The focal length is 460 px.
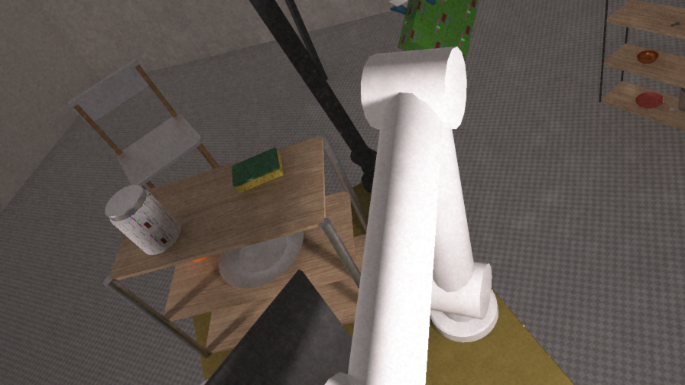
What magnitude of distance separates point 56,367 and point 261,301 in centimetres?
183.4

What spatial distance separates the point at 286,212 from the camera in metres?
0.860

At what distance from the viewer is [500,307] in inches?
38.63

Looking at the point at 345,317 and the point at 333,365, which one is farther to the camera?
the point at 345,317

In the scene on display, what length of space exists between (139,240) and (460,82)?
63.9cm

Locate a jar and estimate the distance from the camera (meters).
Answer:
[143,219], 0.840 meters

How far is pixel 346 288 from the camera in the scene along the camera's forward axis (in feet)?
3.723

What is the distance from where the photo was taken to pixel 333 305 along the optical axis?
111.6cm

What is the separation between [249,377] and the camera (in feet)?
2.047

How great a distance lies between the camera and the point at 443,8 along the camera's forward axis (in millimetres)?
1168

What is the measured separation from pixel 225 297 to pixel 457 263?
20.11 inches

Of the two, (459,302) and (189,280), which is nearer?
(459,302)

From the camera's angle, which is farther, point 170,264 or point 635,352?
point 635,352

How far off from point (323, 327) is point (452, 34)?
82.9cm

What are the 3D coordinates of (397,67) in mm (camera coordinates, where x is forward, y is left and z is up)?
(614, -73, 167)

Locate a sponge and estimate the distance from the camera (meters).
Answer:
(257, 170), 0.931 meters

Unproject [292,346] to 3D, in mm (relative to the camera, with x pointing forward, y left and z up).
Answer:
(674, 73, -226)

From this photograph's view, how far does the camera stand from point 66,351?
2424 mm

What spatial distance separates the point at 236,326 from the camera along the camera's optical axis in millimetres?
1171
